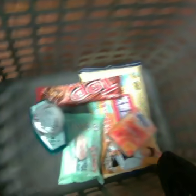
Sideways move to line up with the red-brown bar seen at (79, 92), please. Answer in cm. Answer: Around 1.4 centimeters right.
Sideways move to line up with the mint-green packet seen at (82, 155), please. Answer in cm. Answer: Around 1.8 centimeters right.
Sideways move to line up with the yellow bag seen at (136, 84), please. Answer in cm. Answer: Around 13.2 centimeters right.
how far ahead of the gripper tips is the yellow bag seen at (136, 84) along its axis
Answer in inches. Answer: Close to 10.5 inches.
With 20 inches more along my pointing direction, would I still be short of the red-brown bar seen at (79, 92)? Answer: No
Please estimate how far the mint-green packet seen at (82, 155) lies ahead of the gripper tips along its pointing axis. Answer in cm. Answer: 16.4 centimeters.
